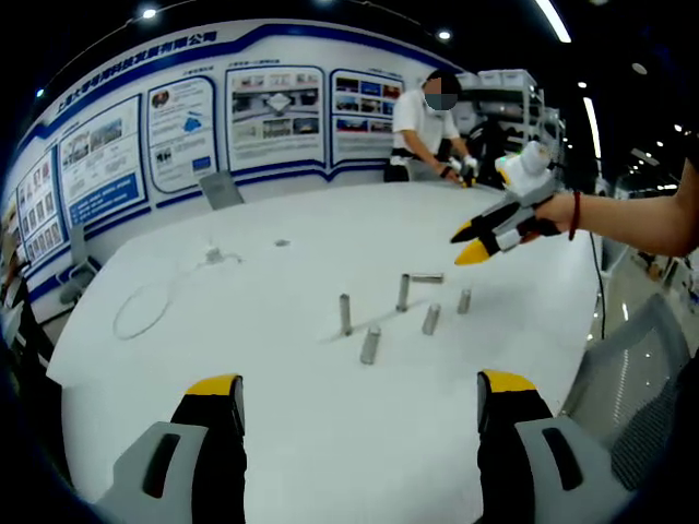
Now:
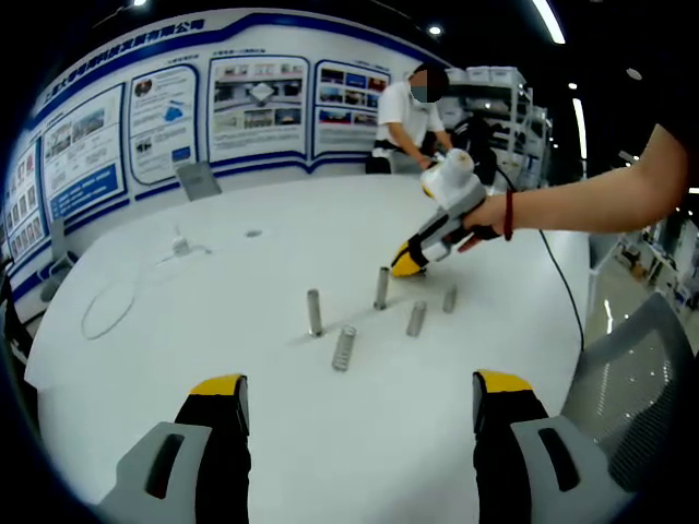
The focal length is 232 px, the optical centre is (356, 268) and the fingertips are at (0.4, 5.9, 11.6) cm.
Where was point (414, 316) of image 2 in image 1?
[429, 317]
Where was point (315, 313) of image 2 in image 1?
[345, 315]
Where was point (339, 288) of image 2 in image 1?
[364, 292]
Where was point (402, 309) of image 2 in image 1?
[421, 311]
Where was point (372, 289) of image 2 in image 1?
[395, 293]
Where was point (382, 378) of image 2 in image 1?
[404, 372]
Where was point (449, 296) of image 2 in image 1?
[464, 299]
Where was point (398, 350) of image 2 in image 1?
[419, 349]
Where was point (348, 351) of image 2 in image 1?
[374, 350]
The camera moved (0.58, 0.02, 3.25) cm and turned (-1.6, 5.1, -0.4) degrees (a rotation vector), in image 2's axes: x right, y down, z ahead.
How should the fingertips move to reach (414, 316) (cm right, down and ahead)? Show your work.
In image 1: (429, 317)
Lens distortion: small
With the camera's turn undone = (429, 317) rotated by (1.6, -5.1, 0.4) degrees = (406, 310)
Parallax in x = 406 − 414 = -8 px, too small to triangulate
Depth by eye ≈ 27.3 cm
Right of the camera ≈ 7.0 cm
Down from the camera ≈ 5.9 cm
Offset = (right, down, depth) − fingertips = (7.0, 5.9, 27.3) − (0.4, 5.9, 11.6) = (6.6, 0.0, 15.7) cm
Between the fingers? no
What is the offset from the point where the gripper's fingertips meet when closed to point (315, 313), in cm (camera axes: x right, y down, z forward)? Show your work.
In image 1: (345, 315)
Lens distortion: small
With the camera's turn undone = (345, 315) rotated by (1.6, -5.1, 0.4) degrees = (324, 308)
Parallax in x = 324 − 315 = 9 px, too small to triangulate
Depth by eye ≈ 23.2 cm
Right of the camera ≈ -4.3 cm
Down from the camera ≈ 4.7 cm
Offset = (right, down, depth) − fingertips = (-4.3, 4.7, 23.2) − (0.4, 5.9, 11.6) = (-4.7, -1.2, 11.6) cm
Between the fingers? no
